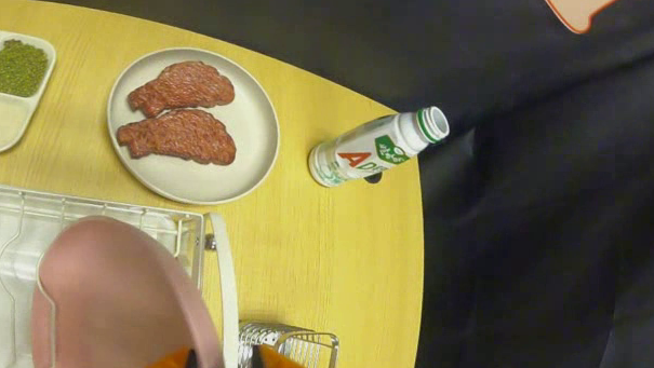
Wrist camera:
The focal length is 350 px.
[request] Would you say the yellow table @ [325, 262] or point [507, 69] is farther from the camera? Reply in plain English.
[reply] Probably point [507, 69].
[request] Is point [416, 273] nearer than 90 cm to the camera or not?
[reply] Yes.
[request] Give me the difference in range between point [107, 165] and the pink plate @ [109, 316], the first being farther. Reply in plain English.
[reply] Roughly 12 cm farther from the camera.
